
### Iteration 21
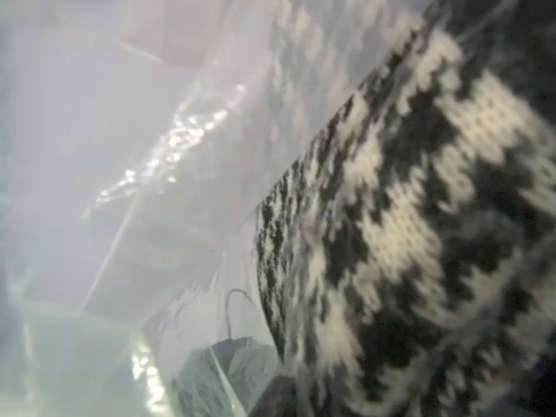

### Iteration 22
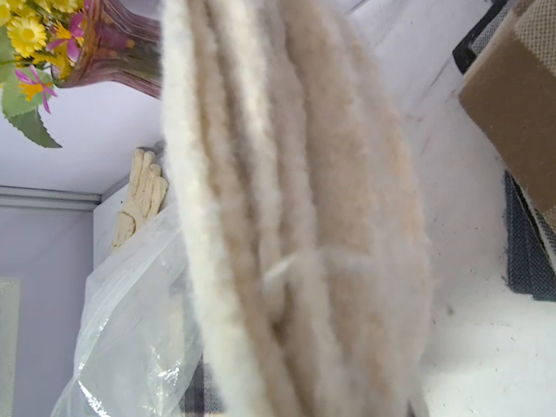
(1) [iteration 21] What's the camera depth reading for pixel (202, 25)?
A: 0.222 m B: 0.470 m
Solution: B: 0.470 m
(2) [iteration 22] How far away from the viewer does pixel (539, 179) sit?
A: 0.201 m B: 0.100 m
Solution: A: 0.201 m

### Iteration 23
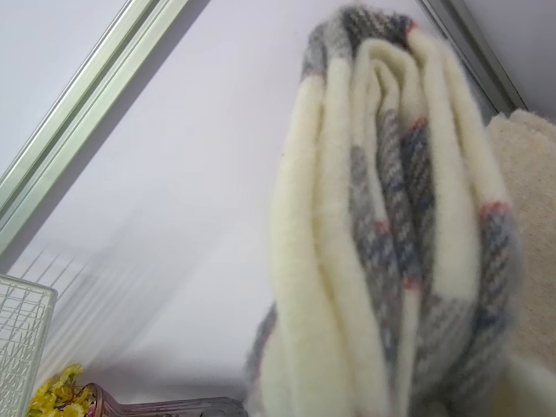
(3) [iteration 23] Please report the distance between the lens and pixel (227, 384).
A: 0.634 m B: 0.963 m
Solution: A: 0.634 m
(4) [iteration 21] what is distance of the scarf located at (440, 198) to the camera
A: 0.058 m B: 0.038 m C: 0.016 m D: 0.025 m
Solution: A: 0.058 m
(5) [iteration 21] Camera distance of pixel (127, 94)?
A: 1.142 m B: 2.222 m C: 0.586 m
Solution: C: 0.586 m
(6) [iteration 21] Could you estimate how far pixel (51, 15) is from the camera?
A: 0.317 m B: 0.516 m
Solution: B: 0.516 m
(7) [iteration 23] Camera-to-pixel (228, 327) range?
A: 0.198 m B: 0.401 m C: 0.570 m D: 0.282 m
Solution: C: 0.570 m
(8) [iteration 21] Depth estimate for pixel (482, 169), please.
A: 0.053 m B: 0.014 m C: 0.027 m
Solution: A: 0.053 m
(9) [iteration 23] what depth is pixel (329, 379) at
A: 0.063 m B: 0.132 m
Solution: A: 0.063 m
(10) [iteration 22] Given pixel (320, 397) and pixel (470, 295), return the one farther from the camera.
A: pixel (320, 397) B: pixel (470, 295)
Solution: B: pixel (470, 295)
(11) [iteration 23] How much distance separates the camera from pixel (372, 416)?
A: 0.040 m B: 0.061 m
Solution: B: 0.061 m
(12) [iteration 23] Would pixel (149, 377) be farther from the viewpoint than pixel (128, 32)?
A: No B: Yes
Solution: B: Yes
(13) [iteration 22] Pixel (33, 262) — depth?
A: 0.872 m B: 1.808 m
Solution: A: 0.872 m
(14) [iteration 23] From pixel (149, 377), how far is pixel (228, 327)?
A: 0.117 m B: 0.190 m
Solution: A: 0.117 m
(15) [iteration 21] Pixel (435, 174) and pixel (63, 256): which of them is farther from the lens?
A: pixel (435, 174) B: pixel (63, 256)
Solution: B: pixel (63, 256)
